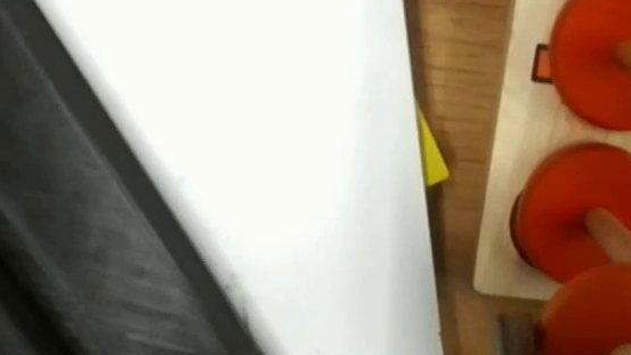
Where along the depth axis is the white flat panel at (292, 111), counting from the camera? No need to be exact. 20 centimeters
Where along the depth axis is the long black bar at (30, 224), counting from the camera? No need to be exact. 19 centimeters
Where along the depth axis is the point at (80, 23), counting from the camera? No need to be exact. 20 centimeters
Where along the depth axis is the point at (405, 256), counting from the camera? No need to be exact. 20 centimeters
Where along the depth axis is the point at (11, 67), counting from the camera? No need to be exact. 19 centimeters
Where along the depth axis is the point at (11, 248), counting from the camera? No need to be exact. 20 centimeters
